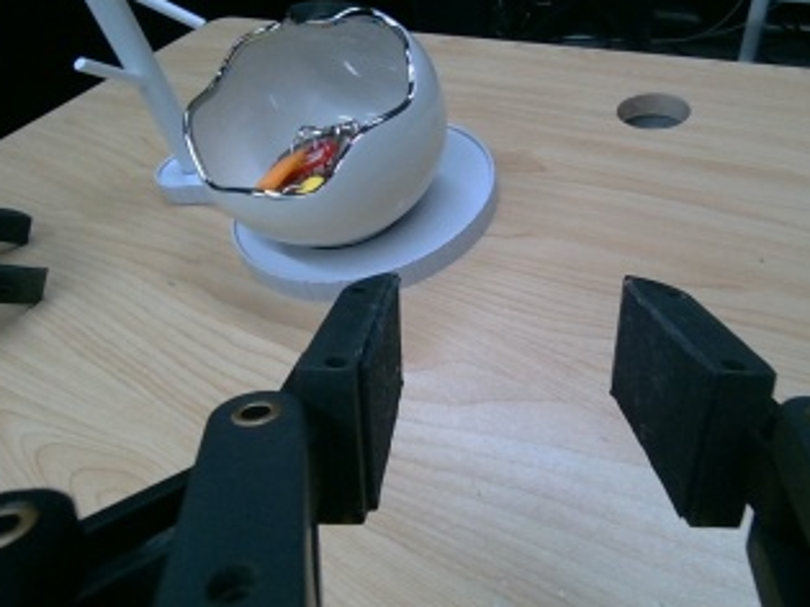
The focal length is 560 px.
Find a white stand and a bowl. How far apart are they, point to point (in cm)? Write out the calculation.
White stand: at (178, 183), depth ~ 38.9 cm
Bowl: at (315, 117), depth ~ 35.8 cm
Gap in the image plane ~ 11.0 cm
Depth gap = 38.9 - 35.8 = 3.1 cm
Distance = sqrt(gap in the image plane**2 + depth gap**2) = sqrt(11.0**2 + 3.1**2) = 11.4 cm
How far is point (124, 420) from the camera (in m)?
0.274
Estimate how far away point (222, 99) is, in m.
0.316
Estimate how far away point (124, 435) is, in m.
0.268
